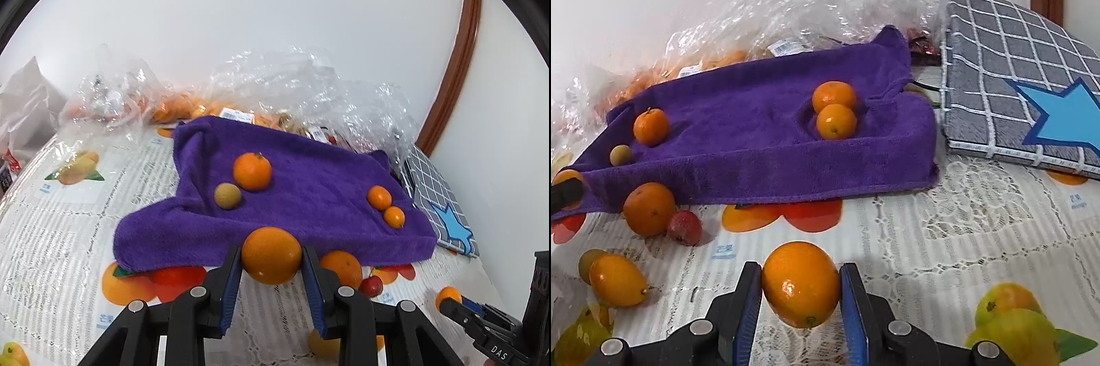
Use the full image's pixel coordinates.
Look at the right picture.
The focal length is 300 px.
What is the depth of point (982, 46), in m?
0.254
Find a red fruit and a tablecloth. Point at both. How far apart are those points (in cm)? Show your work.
Red fruit: pixel (684, 226), depth ~ 18.0 cm
Tablecloth: pixel (939, 230), depth ~ 16.0 cm
Gap in the image plane ~ 15.4 cm
Depth gap = 18.0 - 16.0 = 2.0 cm
Straight-line distance = sqrt(gap in the image plane**2 + depth gap**2) = sqrt(15.4**2 + 2.0**2) = 15.5 cm
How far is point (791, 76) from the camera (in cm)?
34.5
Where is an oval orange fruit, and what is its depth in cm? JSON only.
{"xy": [617, 279], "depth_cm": 14.9}
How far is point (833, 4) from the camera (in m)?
0.360
